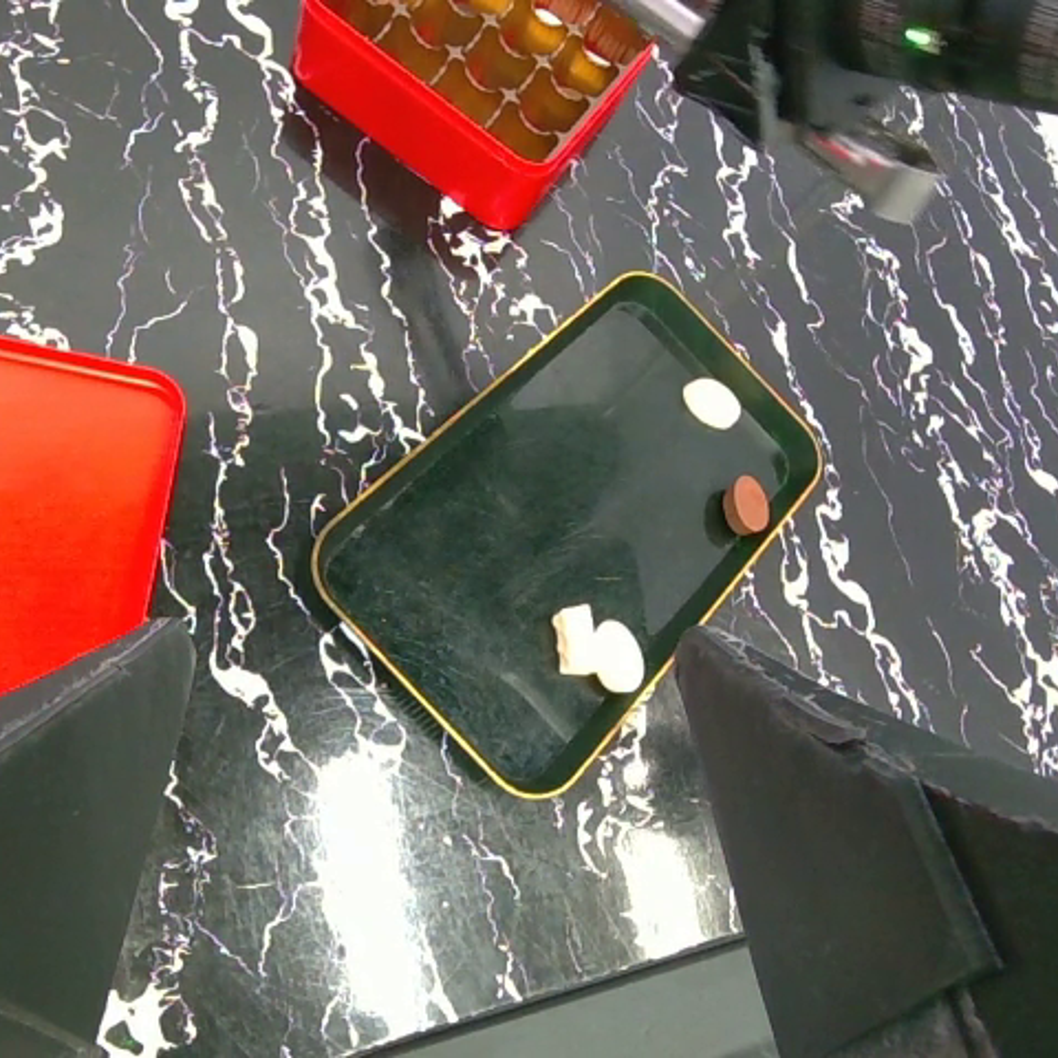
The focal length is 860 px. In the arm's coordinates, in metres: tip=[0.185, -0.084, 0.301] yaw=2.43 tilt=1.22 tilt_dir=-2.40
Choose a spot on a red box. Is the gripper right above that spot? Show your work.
Red box: pixel (499, 186)
Spot straight below the gripper: (261, 769)
Gap right in the picture: about 0.112 m
Gap up in the picture: about 0.346 m
Picture right, in the arm's axes = (cos(yaw), sin(yaw)) = (cos(2.43), sin(2.43)) = (-0.757, 0.653)
Picture up, in the arm's axes = (-sin(yaw), cos(yaw)) = (-0.653, -0.757)
Move = gap right * picture right + gap up * picture up = 0.112 * (-0.757, 0.653) + 0.346 * (-0.653, -0.757) = (-0.311, -0.189) m
Goal = tip + move = (0.185, -0.084) + (-0.311, -0.189) = (-0.126, -0.273) m
Length of the move = sqrt((-0.311)^2 + (-0.189)^2) = 0.364 m
Lined up (within 0.02 m)? 0.364 >= 0.02, so no
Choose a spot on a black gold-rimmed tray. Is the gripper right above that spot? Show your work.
Black gold-rimmed tray: pixel (567, 490)
Spot straight below the gripper: (261, 769)
Gap right in the picture: about 0.165 m
Gap up in the picture: about 0.165 m
Picture right, in the arm's axes = (cos(yaw), sin(yaw)) = (cos(2.43), sin(2.43)) = (-0.757, 0.653)
Picture up, in the arm's axes = (-sin(yaw), cos(yaw)) = (-0.653, -0.757)
Move = gap right * picture right + gap up * picture up = 0.165 * (-0.757, 0.653) + 0.165 * (-0.653, -0.757) = (-0.233, -0.017) m
Goal = tip + move = (0.185, -0.084) + (-0.233, -0.017) = (-0.048, -0.101) m
Length of the move = sqrt((-0.233)^2 + (-0.017)^2) = 0.234 m
Lined up (within 0.02 m)? 0.234 >= 0.02, so no
